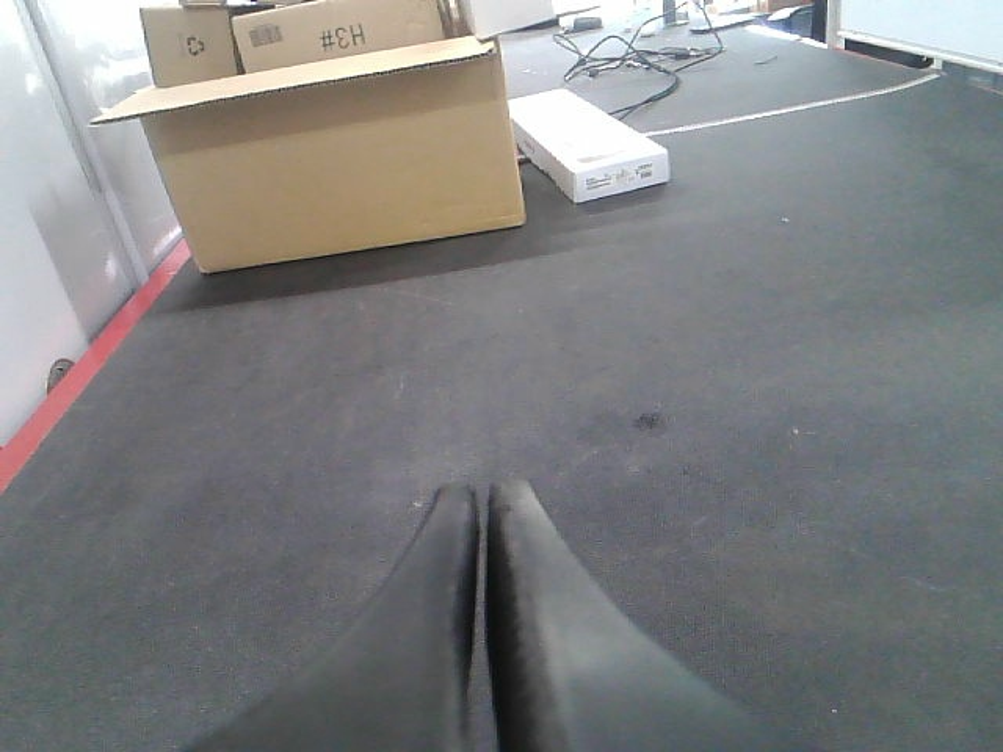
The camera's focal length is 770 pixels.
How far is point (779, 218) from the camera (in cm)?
90.3
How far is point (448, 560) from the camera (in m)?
0.09
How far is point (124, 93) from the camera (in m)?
1.21
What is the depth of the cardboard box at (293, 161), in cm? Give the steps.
Actual size: about 43.9 cm
Edge pixels: (164, 182), (510, 128)
Size in pixels = sqrt((510 - 164)^2 + (182 - 128)^2) = 350 px
Depth = focal length * actual size / size in pixels = 770 * 43.9 / 350 = 96.6 cm
